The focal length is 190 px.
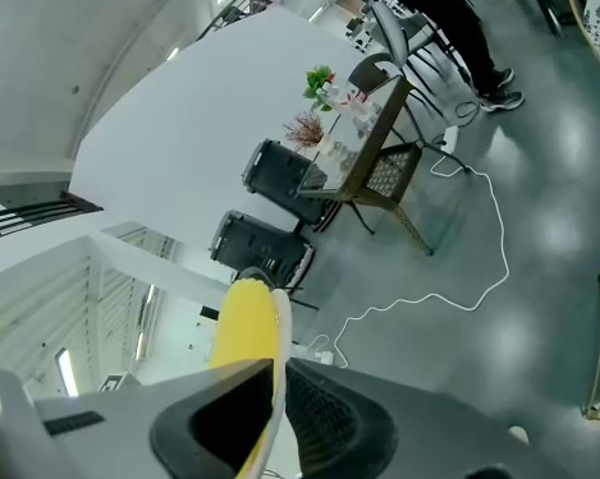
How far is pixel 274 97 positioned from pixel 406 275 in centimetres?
259.4

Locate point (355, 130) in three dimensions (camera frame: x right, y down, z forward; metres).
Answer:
(0.274, -0.540, 0.909)

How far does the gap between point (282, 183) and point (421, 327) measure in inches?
68.96

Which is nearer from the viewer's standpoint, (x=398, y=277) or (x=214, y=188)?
(x=398, y=277)

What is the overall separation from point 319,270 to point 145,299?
476.7 cm

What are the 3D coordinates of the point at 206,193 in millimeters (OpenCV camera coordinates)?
(-1231, -643, 2424)

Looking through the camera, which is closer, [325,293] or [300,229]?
[325,293]

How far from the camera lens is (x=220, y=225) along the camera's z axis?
1995mm

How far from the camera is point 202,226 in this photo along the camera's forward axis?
8.285ft

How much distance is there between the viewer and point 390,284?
110.9cm

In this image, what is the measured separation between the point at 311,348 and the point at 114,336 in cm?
476.0

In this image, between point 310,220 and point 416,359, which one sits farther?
point 310,220

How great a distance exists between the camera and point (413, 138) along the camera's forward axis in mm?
1479

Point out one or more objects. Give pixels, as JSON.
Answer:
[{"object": "corn", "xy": [246, 330]}]

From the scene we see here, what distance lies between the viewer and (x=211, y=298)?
1.862 metres

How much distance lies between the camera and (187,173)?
90.72 inches

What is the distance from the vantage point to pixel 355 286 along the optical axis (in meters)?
1.372

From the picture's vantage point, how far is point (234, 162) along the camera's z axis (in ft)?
7.849
